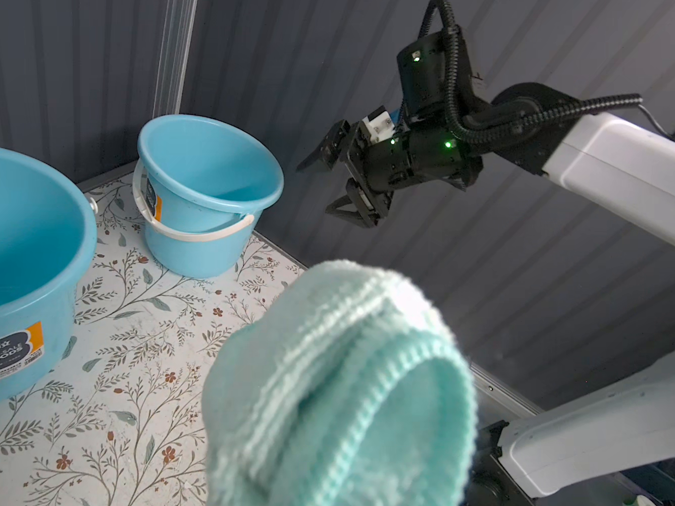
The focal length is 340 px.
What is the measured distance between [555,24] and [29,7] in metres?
0.656

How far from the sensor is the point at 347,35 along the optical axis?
552 millimetres

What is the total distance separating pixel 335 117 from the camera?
61.5 cm

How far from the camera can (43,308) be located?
0.852 feet

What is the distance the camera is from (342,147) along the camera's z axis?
0.429 metres

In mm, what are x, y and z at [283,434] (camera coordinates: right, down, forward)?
(-11, 35, 69)

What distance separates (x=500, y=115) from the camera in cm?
33.2

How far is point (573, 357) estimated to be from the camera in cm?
68.8

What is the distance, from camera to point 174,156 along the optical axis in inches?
20.36

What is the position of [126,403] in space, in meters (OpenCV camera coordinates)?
(-0.257, 0.173, 0.374)

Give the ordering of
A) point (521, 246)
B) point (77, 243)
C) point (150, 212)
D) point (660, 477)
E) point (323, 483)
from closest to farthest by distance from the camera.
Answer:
point (323, 483) < point (77, 243) < point (150, 212) < point (521, 246) < point (660, 477)

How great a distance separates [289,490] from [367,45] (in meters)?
0.600

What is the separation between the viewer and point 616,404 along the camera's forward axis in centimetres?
35.4

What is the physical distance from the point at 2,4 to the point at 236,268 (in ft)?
1.468

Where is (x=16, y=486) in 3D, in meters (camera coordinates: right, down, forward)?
(-0.311, 0.213, 0.277)

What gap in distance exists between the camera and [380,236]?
0.692 meters

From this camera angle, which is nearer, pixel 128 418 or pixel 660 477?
pixel 128 418

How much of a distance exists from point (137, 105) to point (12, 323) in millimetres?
515

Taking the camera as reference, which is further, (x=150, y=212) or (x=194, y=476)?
(x=150, y=212)

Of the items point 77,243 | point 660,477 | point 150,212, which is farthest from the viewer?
point 660,477

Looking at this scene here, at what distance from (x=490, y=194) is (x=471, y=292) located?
7.12 inches

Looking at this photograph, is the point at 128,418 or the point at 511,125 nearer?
the point at 511,125

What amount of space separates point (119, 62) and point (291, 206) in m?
0.388
